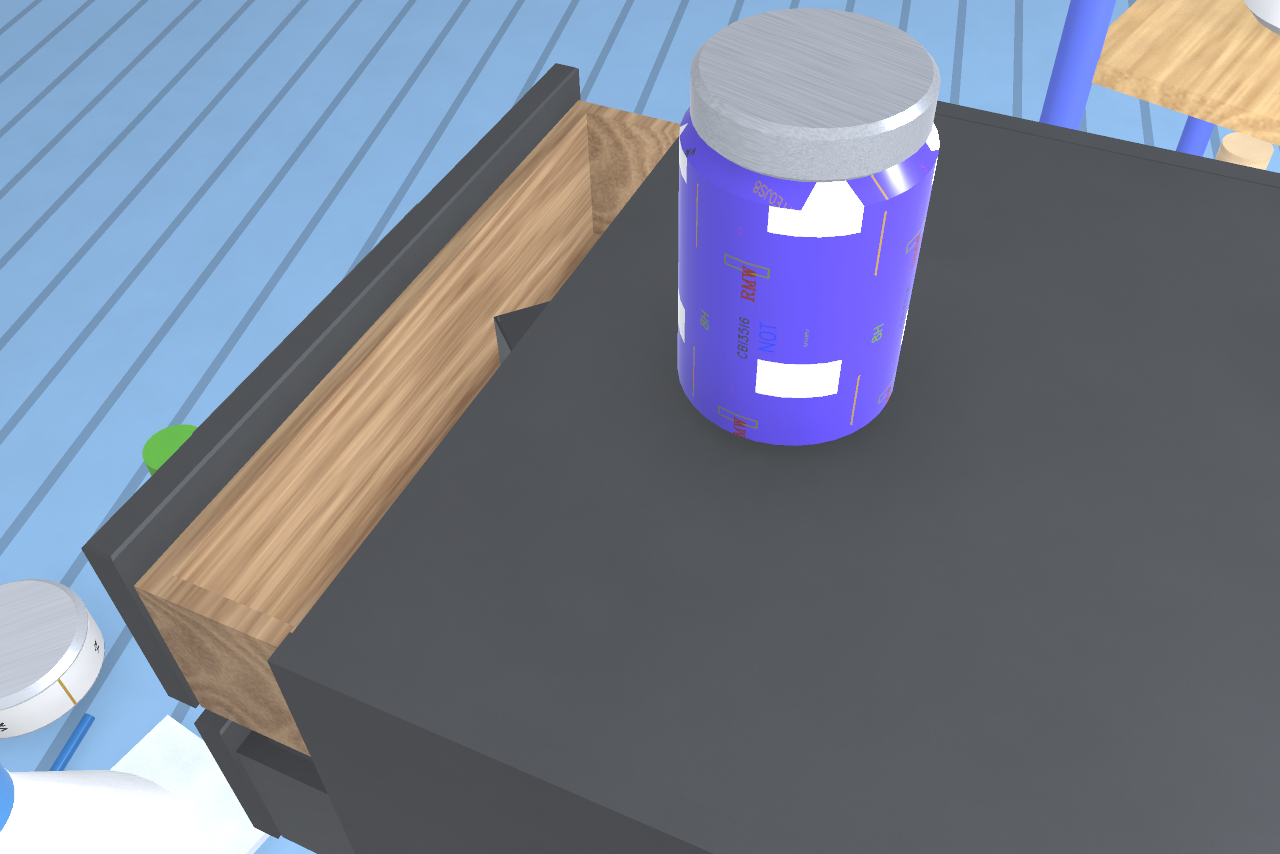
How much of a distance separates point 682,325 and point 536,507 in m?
0.068

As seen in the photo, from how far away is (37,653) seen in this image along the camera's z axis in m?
0.626

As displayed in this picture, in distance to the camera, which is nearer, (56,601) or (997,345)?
(997,345)

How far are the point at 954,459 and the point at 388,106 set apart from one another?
0.835 meters

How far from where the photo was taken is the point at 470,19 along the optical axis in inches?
46.01

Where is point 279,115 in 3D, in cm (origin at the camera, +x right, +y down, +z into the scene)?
(-32.3, -27.9, 105.3)

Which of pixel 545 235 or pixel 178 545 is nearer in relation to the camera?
pixel 178 545

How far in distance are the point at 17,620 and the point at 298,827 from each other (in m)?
0.280

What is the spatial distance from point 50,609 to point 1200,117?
24.80 inches

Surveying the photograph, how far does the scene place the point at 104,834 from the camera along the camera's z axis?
31.4cm

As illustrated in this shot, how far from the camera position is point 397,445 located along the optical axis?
18.28 inches

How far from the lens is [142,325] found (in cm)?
86.0

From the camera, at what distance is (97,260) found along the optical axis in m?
0.914

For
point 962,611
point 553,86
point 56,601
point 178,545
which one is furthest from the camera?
point 56,601

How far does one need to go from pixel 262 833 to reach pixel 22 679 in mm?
155

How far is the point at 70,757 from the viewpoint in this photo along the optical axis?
2.029 ft

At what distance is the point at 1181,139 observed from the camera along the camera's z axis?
0.845 m

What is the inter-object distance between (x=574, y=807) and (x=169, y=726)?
422mm

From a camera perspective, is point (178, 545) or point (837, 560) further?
point (178, 545)

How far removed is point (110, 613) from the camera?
0.685 meters

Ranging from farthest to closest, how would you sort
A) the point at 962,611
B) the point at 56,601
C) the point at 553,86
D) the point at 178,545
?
the point at 56,601 > the point at 553,86 > the point at 178,545 > the point at 962,611

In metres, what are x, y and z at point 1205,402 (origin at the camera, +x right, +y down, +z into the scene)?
(0.175, -0.008, 0.363)

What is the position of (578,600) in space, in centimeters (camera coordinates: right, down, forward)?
(-1.7, 4.7, 31.6)
